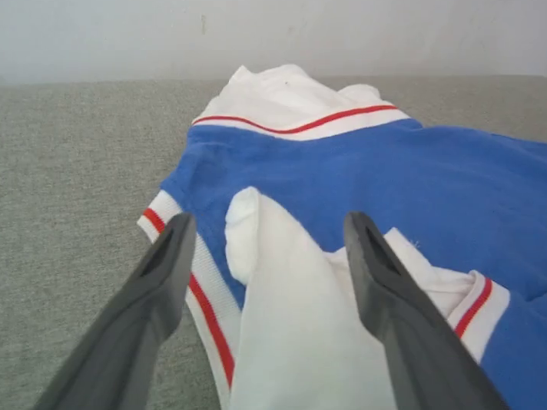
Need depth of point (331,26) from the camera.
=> Point (331,26) sits about 0.461 metres away.
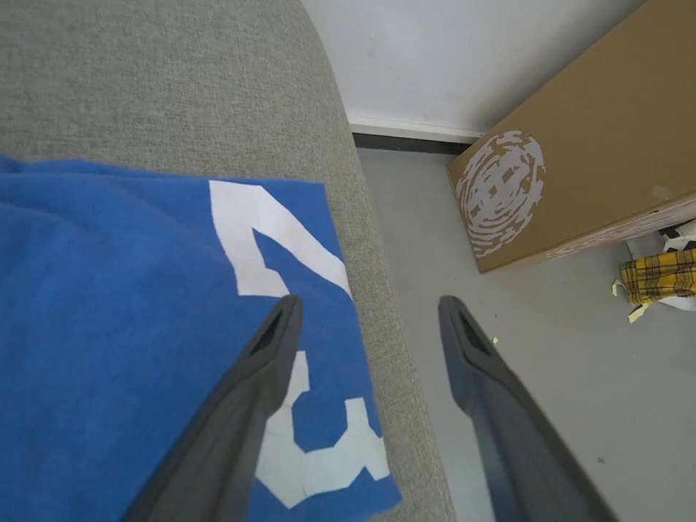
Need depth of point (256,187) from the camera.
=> Point (256,187) sits about 0.169 metres away.
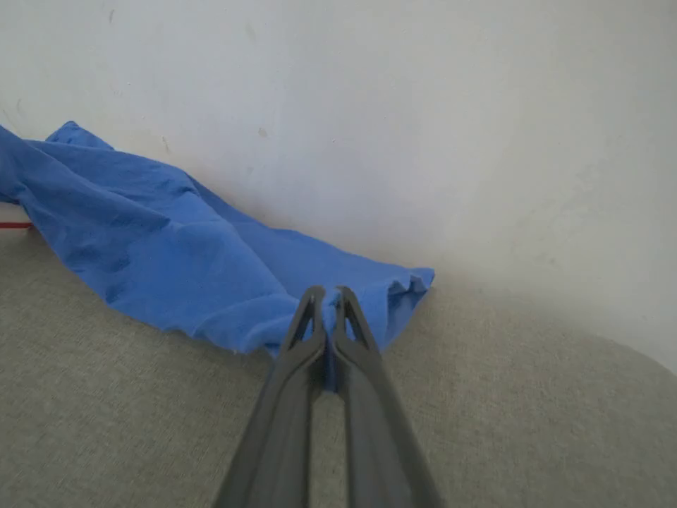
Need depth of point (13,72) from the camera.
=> Point (13,72) sits about 0.382 metres away.
